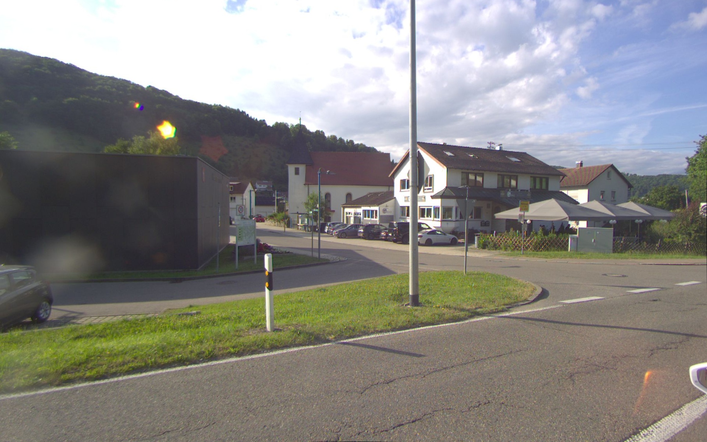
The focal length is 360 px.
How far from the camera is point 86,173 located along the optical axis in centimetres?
1769

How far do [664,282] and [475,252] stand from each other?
13.2 m

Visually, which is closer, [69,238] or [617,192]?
[69,238]

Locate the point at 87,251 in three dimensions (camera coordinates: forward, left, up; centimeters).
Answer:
(1786, 1326, -131)

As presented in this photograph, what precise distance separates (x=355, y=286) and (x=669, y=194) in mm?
44915

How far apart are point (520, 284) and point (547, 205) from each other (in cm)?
1989

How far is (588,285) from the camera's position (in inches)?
386

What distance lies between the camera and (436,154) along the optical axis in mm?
36470

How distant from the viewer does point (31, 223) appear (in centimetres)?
1729

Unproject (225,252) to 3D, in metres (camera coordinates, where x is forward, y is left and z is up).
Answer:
(25.05, 9.00, -1.91)

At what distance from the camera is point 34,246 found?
17353mm

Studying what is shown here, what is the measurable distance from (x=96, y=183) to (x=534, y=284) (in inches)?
771

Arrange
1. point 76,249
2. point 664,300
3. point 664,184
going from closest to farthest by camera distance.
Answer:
point 664,300 < point 76,249 < point 664,184

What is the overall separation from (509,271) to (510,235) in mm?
14162

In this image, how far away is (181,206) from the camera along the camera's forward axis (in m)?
18.8

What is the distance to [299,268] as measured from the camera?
16.8 metres

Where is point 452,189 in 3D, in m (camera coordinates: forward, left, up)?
(34.68, -9.15, 3.18)

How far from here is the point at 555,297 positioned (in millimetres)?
7972

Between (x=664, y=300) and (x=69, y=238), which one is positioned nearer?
(x=664, y=300)

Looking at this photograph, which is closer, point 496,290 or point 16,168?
point 496,290

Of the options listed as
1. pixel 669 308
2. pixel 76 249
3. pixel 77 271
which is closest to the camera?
pixel 669 308

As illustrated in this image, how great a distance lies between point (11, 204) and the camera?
17.0 metres

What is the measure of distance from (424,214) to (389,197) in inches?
265
